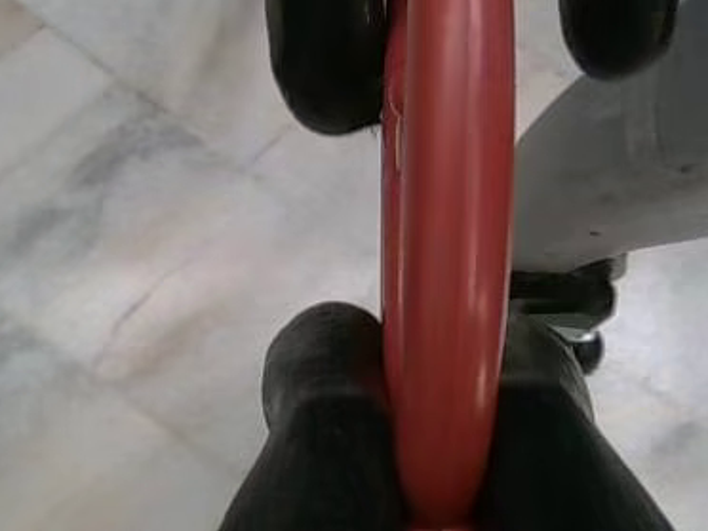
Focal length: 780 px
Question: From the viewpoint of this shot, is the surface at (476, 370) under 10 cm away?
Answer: yes

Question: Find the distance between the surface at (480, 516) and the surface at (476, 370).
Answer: around 0.012 m

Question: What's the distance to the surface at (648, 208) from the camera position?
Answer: around 0.298 m

